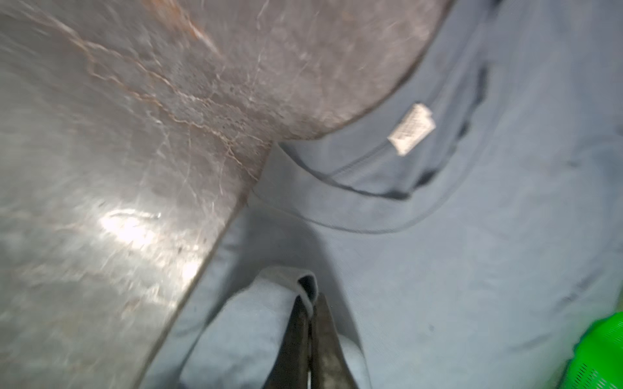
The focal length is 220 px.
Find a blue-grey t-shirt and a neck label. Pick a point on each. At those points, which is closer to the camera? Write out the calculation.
Blue-grey t-shirt: pixel (438, 269), depth ≈ 19.2 cm
Neck label: pixel (411, 130), depth ≈ 14.2 cm
Compare the depths: 14.2 < 19.2
Closer: neck label
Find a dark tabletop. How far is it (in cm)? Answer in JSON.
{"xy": [131, 225], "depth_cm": 10.1}
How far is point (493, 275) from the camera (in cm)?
23.1
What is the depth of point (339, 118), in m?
0.124
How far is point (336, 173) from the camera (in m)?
0.131
